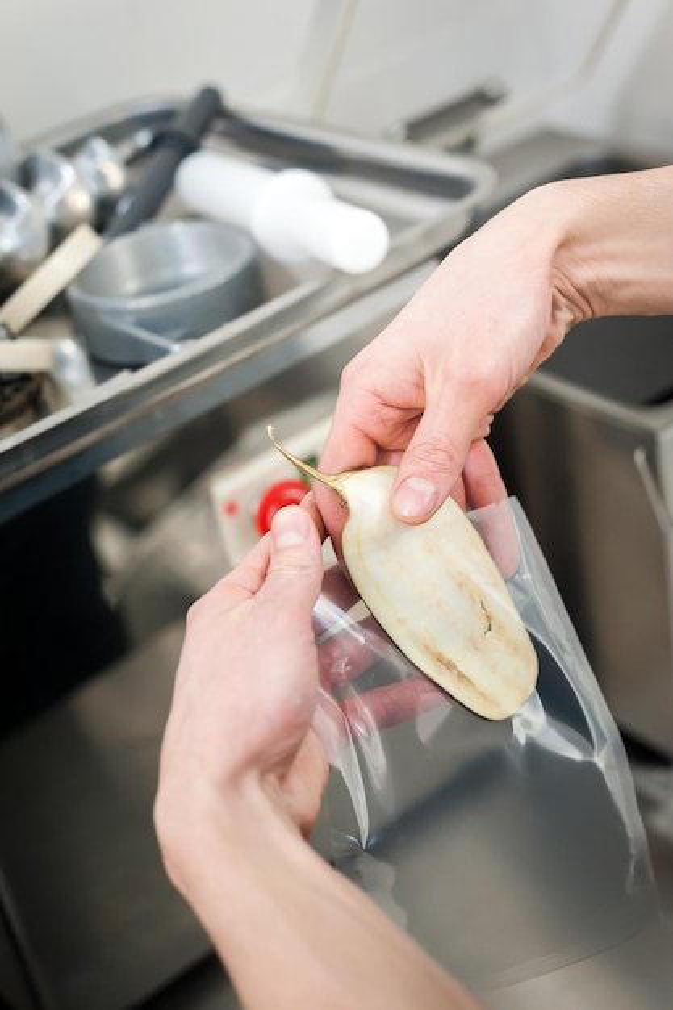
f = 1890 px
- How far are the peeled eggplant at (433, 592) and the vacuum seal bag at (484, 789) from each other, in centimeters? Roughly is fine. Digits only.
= 13
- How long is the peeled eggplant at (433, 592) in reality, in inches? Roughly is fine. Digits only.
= 7
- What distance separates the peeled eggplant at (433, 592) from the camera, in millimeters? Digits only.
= 918
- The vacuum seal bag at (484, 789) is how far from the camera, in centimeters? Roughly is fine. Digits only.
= 99
